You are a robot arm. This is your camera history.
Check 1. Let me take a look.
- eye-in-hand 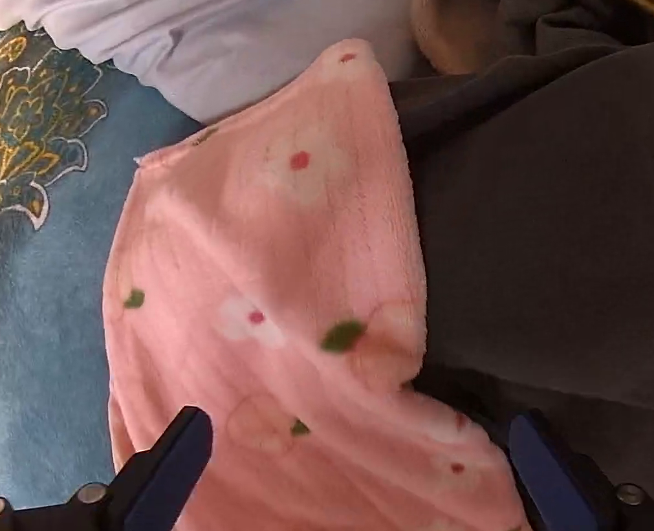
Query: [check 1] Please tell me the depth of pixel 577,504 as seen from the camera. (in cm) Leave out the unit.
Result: 5.6
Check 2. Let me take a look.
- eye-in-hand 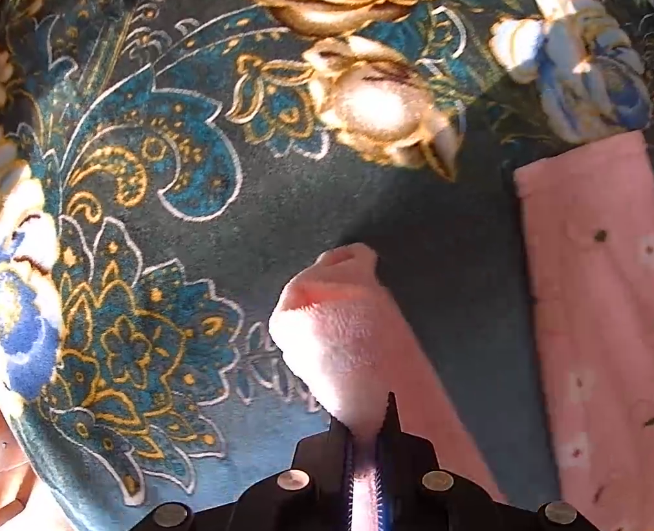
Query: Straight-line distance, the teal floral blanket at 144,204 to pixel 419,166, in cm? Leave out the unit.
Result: 17.8
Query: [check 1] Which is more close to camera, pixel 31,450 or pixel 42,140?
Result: pixel 31,450
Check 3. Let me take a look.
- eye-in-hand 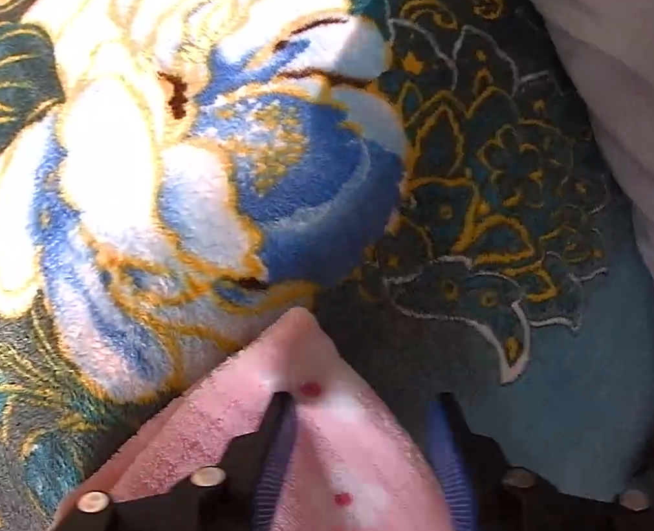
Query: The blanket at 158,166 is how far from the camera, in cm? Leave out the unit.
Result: 13.2
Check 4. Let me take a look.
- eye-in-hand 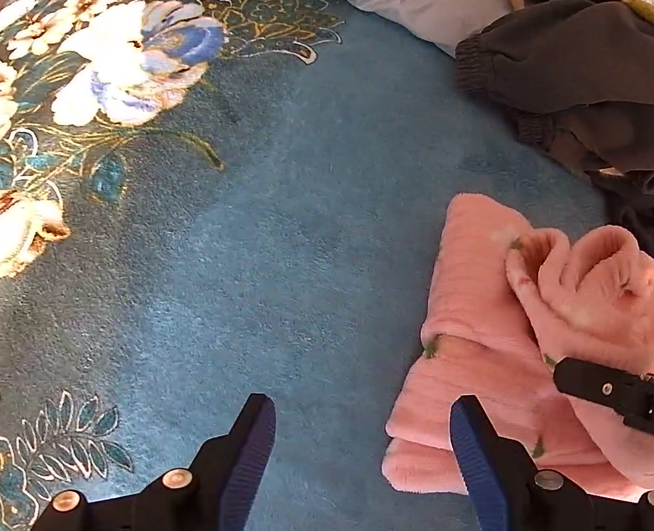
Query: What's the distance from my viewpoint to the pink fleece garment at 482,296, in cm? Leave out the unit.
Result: 23.8
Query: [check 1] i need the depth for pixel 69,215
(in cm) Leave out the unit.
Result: 23.0
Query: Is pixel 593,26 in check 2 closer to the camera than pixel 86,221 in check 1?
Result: No
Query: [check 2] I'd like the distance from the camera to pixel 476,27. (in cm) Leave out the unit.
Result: 26.9
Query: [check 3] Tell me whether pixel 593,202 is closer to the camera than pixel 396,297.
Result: No
